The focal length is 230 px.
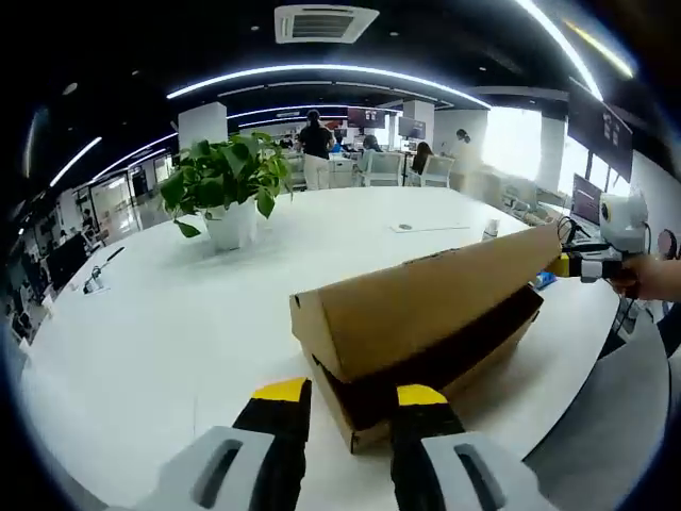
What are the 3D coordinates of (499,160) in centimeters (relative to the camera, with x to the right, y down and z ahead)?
(325.8, -258.7, 363.9)

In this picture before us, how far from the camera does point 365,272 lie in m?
0.439

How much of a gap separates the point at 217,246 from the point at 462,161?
366.3 cm

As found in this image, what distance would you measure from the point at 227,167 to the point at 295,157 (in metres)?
2.699

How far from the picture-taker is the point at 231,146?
0.359 m

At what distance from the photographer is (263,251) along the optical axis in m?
0.510

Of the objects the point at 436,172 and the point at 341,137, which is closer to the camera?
the point at 436,172

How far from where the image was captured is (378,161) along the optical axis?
2496mm

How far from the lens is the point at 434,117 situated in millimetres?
5033

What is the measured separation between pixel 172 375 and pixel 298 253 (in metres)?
0.364

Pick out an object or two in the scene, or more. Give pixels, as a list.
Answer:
- lid (426, 309)
- worktop (160, 341)

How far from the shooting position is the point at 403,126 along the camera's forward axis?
2964 millimetres

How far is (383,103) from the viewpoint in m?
5.211

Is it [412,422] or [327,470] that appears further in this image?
[327,470]

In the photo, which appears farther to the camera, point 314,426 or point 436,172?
point 436,172

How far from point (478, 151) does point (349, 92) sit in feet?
11.650

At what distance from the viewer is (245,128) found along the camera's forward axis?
490.6 cm

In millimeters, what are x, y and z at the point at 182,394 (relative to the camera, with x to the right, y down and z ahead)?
(-219, 151, 200)
